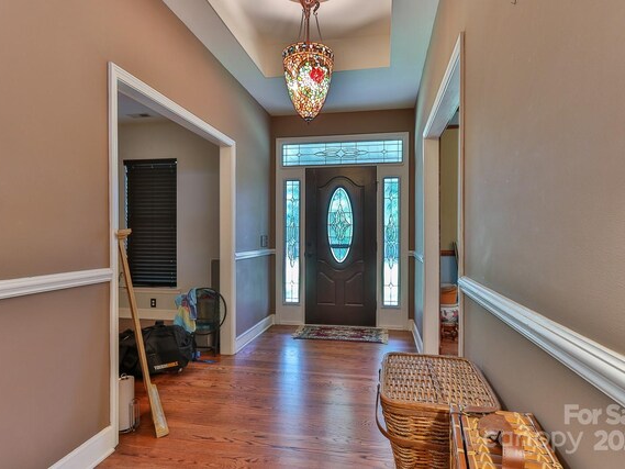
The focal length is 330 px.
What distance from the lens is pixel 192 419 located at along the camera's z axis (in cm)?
223

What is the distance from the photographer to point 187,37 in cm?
267

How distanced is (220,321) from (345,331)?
5.26 ft

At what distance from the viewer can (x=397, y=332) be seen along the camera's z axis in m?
4.18

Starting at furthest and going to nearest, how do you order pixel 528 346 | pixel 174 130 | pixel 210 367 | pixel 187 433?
1. pixel 174 130
2. pixel 210 367
3. pixel 187 433
4. pixel 528 346

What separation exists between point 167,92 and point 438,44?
1975mm

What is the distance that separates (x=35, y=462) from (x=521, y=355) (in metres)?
2.05

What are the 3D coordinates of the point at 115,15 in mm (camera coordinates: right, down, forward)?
(-1141, -1273, 1980)

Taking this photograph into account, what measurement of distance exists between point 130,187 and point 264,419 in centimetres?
367

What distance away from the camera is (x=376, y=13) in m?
2.91

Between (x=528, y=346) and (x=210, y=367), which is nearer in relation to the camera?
(x=528, y=346)

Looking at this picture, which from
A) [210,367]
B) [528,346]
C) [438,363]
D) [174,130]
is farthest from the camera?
[174,130]

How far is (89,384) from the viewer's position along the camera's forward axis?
181 centimetres

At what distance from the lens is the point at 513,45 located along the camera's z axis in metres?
1.03

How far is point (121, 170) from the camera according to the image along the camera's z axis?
4584 millimetres

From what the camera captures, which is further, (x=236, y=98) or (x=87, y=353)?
(x=236, y=98)

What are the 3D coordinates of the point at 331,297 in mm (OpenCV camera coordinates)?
(261, 850, 4489)

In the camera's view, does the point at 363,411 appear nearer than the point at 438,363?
No

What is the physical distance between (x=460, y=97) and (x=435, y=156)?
1442 millimetres

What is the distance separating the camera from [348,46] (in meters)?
3.27

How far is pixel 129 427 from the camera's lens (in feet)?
6.83

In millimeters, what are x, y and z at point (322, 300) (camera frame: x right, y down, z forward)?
(142, 899, 4514)

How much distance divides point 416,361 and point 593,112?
1107 millimetres
